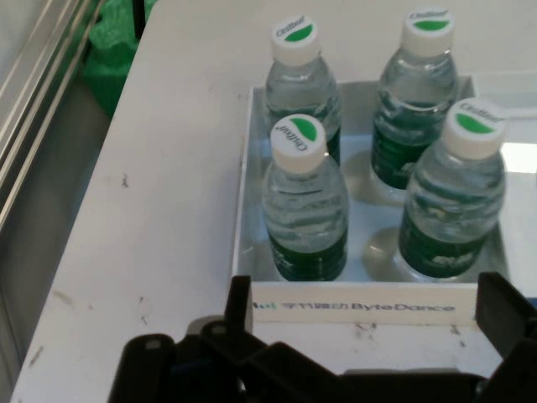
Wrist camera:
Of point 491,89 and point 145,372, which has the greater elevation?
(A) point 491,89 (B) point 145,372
(B) point 145,372
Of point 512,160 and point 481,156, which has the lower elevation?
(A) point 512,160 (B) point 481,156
(A) point 512,160
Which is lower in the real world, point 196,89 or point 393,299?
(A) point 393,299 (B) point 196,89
(B) point 196,89
